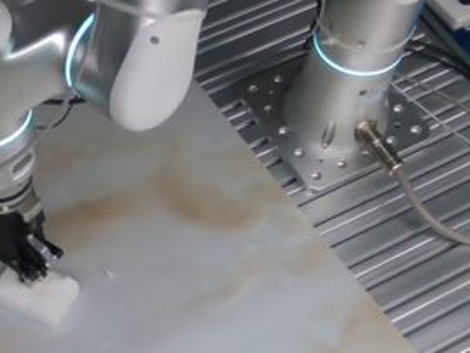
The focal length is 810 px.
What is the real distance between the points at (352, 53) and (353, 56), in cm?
0.6
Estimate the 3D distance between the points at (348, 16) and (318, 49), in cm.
9.0
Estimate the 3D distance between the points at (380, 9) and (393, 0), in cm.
2.0
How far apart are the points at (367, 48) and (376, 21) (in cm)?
4.6
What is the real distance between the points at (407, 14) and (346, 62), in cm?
10.1
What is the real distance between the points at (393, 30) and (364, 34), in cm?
3.7
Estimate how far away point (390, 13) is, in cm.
98.2
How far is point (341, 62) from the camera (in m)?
1.07
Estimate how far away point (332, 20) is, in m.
1.04
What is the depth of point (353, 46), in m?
1.04
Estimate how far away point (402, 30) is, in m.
1.02
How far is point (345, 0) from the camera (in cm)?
100.0
